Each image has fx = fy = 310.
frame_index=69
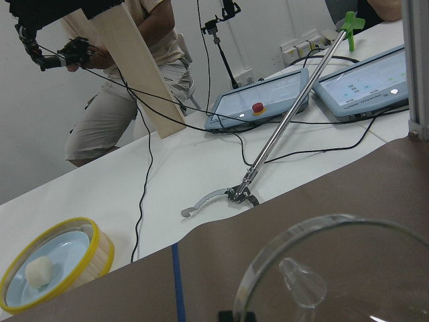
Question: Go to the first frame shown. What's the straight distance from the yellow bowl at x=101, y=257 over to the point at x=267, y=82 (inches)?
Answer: 26.2 in

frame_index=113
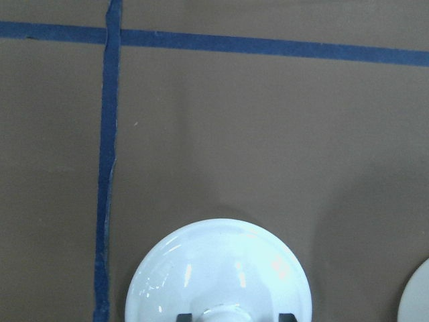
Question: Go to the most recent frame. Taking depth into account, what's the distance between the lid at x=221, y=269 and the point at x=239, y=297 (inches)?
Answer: 0.8 in

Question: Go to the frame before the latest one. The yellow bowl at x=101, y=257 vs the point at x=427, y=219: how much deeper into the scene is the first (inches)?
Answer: 11.0 in

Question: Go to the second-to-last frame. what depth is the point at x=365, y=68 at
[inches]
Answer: 30.5 in

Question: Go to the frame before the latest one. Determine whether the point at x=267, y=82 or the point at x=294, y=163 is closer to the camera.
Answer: The point at x=294, y=163

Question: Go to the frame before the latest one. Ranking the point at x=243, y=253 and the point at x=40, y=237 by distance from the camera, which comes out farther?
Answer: The point at x=40, y=237

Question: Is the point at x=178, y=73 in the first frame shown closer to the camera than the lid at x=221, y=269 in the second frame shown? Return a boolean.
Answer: False

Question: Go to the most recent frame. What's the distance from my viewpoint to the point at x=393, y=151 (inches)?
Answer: 7.9 in

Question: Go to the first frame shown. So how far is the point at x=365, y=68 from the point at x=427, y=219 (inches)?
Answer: 22.0 in

